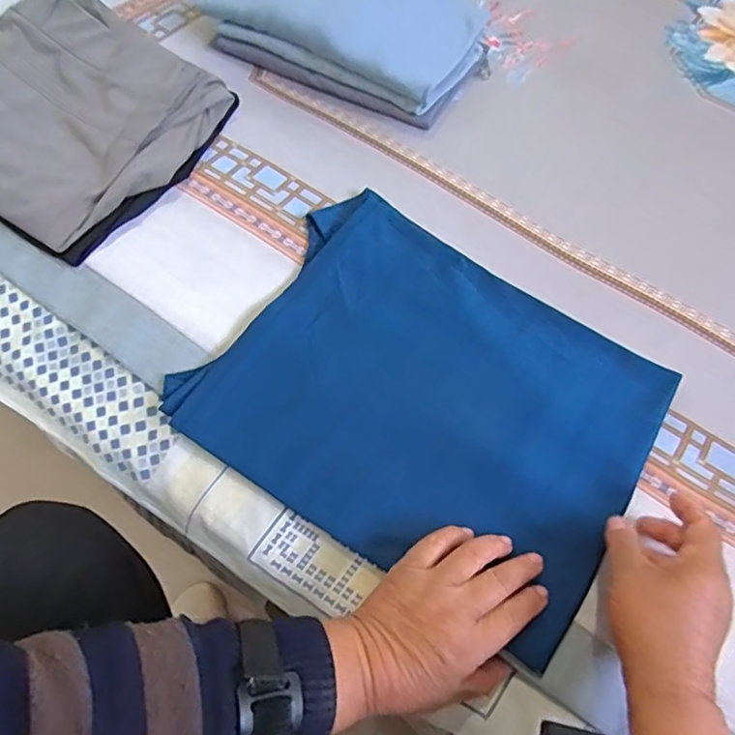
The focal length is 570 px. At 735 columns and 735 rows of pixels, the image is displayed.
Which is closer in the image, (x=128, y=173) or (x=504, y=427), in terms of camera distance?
(x=504, y=427)

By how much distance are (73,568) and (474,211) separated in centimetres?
45.0

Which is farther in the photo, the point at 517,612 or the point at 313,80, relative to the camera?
the point at 313,80

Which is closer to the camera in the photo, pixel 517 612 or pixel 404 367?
pixel 517 612

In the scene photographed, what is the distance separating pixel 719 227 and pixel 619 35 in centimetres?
29.0

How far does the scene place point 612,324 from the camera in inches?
20.14

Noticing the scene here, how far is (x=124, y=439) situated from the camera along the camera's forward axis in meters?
0.457

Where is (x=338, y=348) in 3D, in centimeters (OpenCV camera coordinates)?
(-2.4, -1.5, 46.8)

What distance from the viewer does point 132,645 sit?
0.295 m

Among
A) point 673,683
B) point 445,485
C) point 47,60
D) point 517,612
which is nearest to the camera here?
point 673,683

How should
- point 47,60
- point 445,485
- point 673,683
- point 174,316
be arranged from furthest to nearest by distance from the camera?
point 47,60 > point 174,316 > point 445,485 > point 673,683

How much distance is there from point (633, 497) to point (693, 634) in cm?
12.3

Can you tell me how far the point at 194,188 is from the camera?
1.742ft

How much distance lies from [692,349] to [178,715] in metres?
0.474

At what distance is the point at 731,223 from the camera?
63.7 centimetres

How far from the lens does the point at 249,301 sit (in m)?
0.479

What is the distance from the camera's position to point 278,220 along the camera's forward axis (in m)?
0.520

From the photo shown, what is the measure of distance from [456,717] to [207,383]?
298mm

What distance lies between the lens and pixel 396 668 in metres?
0.340

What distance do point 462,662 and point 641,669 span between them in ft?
0.321

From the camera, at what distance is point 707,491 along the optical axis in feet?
1.440

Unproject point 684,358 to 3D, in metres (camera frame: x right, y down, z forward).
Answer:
(0.273, -0.008, 0.493)

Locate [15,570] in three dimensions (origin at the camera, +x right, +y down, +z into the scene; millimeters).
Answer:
(-224, 129, 364)
